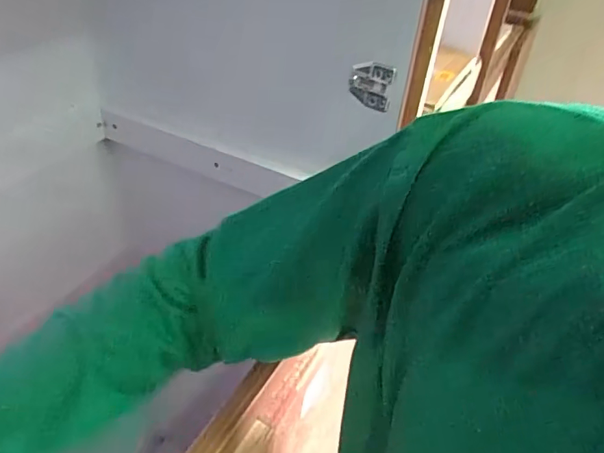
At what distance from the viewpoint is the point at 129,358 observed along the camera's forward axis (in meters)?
0.383

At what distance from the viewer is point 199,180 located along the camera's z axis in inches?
29.79

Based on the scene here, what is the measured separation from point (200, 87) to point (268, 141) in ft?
0.403

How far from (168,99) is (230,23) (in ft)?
0.705

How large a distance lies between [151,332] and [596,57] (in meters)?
1.222

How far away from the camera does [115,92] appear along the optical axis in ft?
2.257

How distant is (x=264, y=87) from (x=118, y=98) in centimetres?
23.1

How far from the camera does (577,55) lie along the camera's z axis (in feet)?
3.749

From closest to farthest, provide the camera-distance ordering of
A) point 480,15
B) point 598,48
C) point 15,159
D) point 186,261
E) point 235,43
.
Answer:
point 186,261 → point 235,43 → point 15,159 → point 480,15 → point 598,48

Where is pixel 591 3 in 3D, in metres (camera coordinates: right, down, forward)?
(0.621, -0.479, 1.062)

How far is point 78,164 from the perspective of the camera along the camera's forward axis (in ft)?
2.314

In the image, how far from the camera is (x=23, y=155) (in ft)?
2.182

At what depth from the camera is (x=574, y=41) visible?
1115 millimetres

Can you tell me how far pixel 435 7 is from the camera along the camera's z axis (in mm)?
505

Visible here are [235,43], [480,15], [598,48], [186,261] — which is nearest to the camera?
[186,261]

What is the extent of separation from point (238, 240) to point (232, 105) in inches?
12.83

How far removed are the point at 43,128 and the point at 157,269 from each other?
473mm

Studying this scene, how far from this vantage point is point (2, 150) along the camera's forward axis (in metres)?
0.643

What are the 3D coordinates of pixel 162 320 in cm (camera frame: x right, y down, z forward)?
(-10.8, 7.3, 38.3)

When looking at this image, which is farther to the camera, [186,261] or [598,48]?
[598,48]

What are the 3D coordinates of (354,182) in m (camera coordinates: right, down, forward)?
(0.031, -0.025, 0.287)

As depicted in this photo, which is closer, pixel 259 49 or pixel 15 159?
pixel 259 49

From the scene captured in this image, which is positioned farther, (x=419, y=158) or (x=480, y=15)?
(x=480, y=15)
